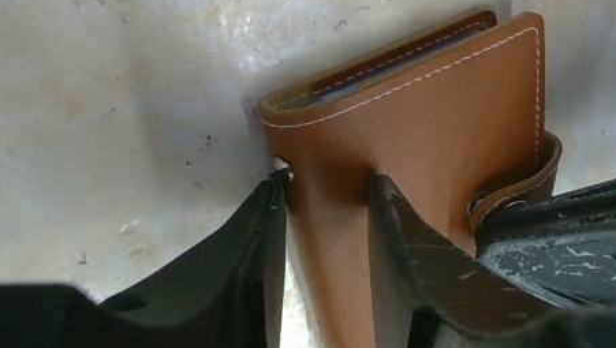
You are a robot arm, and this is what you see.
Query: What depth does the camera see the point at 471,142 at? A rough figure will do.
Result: Its depth is about 16 cm.
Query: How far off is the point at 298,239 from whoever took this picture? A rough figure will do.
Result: That's 16 cm.
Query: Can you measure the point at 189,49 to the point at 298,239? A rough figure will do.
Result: It's about 6 cm.
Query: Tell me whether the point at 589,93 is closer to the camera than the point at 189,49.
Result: no
